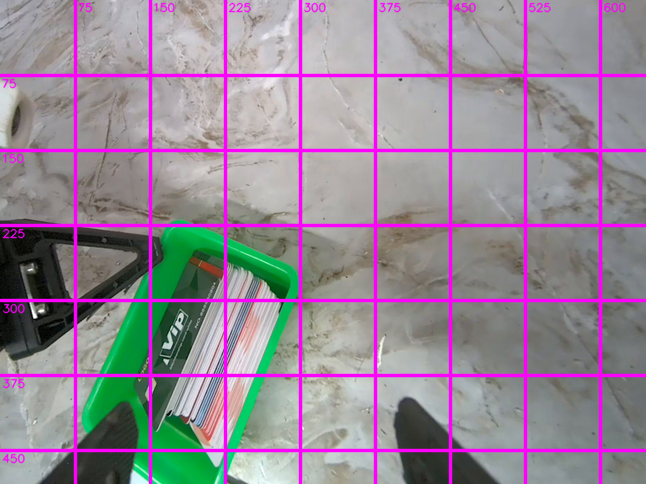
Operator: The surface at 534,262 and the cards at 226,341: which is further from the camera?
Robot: surface at 534,262
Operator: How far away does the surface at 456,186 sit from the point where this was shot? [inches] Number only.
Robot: 9
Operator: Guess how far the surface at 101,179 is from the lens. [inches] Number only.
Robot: 10
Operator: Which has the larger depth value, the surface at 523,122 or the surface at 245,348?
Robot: surface at 523,122
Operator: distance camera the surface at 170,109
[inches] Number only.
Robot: 10
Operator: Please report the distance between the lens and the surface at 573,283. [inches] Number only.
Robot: 8
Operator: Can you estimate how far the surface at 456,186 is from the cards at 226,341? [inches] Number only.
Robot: 7
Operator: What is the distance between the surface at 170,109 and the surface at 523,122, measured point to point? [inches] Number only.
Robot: 11
